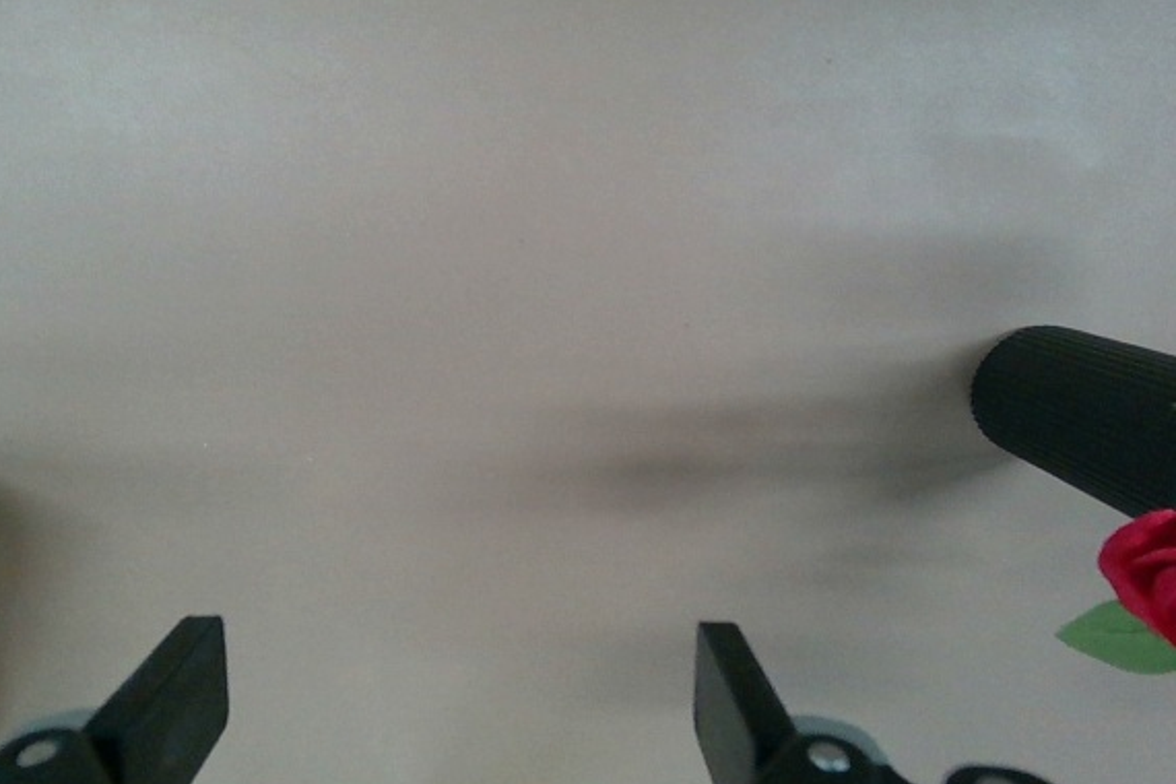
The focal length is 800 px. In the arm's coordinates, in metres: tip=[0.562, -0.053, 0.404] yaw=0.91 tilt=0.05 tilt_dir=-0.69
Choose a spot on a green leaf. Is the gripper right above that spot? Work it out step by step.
Green leaf: at (1108, 632)
Going straight down, the gripper lands at: (501, 335)
Error right in the image ~ 0.314 m
Error up in the image ~ -0.131 m
Image right, in the arm's axes = (cos(yaw), sin(yaw)) = (cos(0.91), sin(0.91)) = (0.614, 0.790)
Image up, in the arm's axes = (-sin(yaw), cos(yaw)) = (-0.790, 0.614)
Move = error right * image right + error up * image up = 0.314 * (0.614, 0.790) + (-0.131) * (-0.790, 0.614) = (0.296, 0.168) m
Goal = tip + move = (0.562, -0.053) + (0.296, 0.168) = (0.858, 0.115) m
Distance to move = sqrt(0.296**2 + 0.168**2) = 0.340 m
Lined up (within 0.02 m)? 0.340 >= 0.02, so no
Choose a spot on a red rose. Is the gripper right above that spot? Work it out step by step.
Red rose: at (1137, 560)
Going straight down, the gripper lands at: (501, 335)
Error right in the image ~ 0.202 m
Error up in the image ~ -0.022 m
Image right, in the arm's axes = (cos(yaw), sin(yaw)) = (cos(0.91), sin(0.91)) = (0.614, 0.790)
Image up, in the arm's axes = (-sin(yaw), cos(yaw)) = (-0.790, 0.614)
Move = error right * image right + error up * image up = 0.202 * (0.614, 0.790) + (-0.022) * (-0.790, 0.614) = (0.141, 0.146) m
Goal = tip + move = (0.562, -0.053) + (0.141, 0.146) = (0.703, 0.093) m
Distance to move = sqrt(0.141**2 + 0.146**2) = 0.203 m
Lined up (within 0.02 m)? 0.203 >= 0.02, so no
